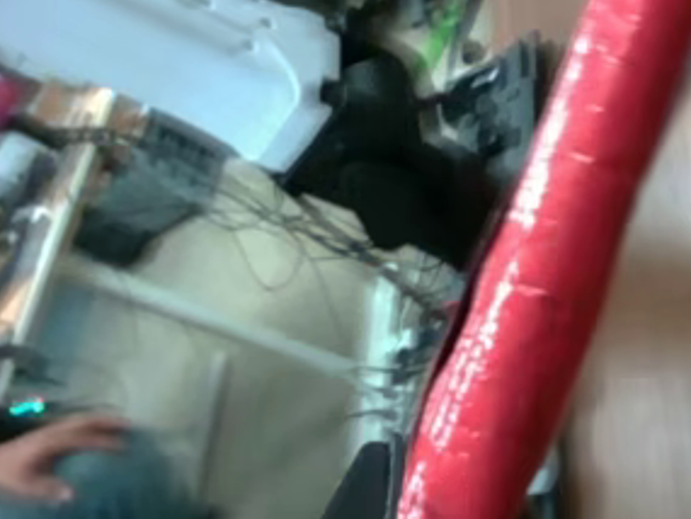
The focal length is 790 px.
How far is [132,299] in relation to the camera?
74.64 inches

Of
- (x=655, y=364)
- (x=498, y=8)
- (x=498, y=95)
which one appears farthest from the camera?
(x=498, y=8)

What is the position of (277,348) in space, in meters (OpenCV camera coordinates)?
(-0.169, 0.227, 2.121)

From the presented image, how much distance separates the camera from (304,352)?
6.916 ft

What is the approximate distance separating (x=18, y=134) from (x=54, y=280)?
344 millimetres

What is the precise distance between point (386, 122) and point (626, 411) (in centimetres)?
17.6

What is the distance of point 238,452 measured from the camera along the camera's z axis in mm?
2224

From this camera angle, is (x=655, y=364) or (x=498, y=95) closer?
(x=655, y=364)

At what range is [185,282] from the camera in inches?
122.94

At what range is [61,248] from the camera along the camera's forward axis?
5.022 feet

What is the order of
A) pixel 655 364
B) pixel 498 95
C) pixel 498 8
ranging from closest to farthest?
pixel 655 364
pixel 498 95
pixel 498 8

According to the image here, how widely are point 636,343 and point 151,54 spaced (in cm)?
25.7

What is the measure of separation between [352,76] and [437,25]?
2009mm

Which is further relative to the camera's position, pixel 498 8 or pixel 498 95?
pixel 498 8

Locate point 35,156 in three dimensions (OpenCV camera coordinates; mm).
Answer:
(-678, -232, 1804)

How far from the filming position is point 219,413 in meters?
2.308

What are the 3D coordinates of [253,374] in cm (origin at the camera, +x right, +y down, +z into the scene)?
(-25.1, 32.1, 230.8)

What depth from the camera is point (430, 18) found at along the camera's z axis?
2290mm

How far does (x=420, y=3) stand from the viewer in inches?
93.38

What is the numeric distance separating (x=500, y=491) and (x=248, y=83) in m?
0.290

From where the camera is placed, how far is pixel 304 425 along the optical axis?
201.7 centimetres

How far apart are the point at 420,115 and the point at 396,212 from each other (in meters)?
0.049
